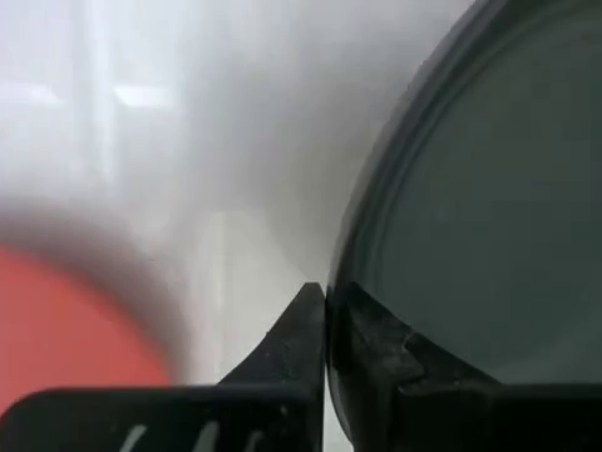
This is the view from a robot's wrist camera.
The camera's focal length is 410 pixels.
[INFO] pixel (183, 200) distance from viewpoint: 193 mm.
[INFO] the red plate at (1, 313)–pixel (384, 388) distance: 203 mm.
